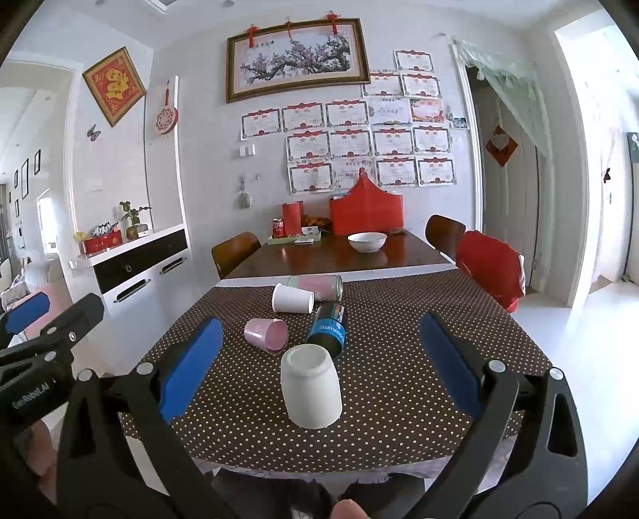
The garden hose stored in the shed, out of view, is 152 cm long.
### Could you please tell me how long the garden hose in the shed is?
152 cm

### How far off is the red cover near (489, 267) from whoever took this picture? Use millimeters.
Roughly 707 millimetres

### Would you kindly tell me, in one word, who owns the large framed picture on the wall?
Unknown

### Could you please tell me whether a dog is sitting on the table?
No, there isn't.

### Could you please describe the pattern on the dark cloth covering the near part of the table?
It has small, light-coloured polka dots on a dark background.

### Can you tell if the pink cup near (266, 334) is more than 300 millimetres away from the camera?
Yes

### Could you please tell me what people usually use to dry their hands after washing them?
A towel

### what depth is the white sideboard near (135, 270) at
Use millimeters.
Roughly 1112 millimetres

